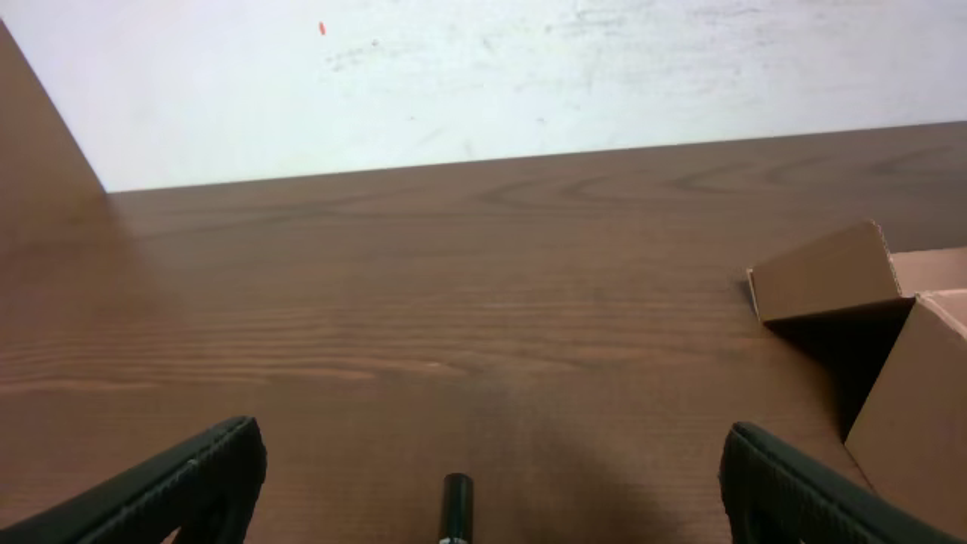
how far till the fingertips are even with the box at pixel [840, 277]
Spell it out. fifteen centimetres
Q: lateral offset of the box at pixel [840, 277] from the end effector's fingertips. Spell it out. eighteen centimetres to the right
